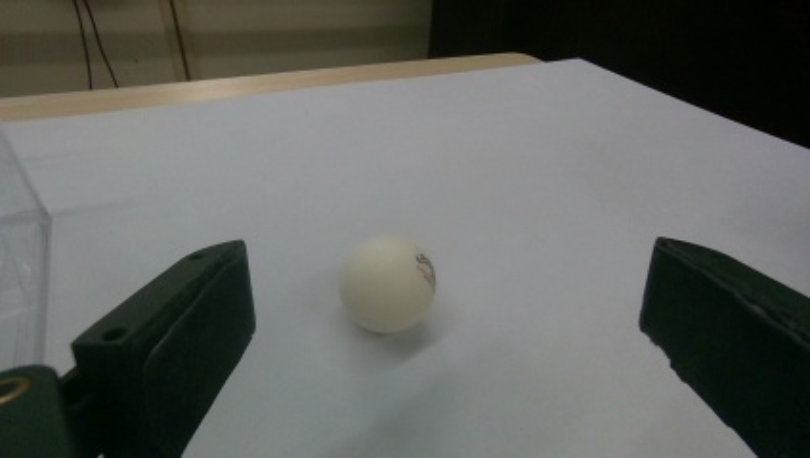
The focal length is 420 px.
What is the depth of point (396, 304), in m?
0.16
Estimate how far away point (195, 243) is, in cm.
20.7
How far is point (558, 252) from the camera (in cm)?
23.4
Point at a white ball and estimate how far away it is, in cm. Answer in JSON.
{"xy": [388, 273], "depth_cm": 15.6}
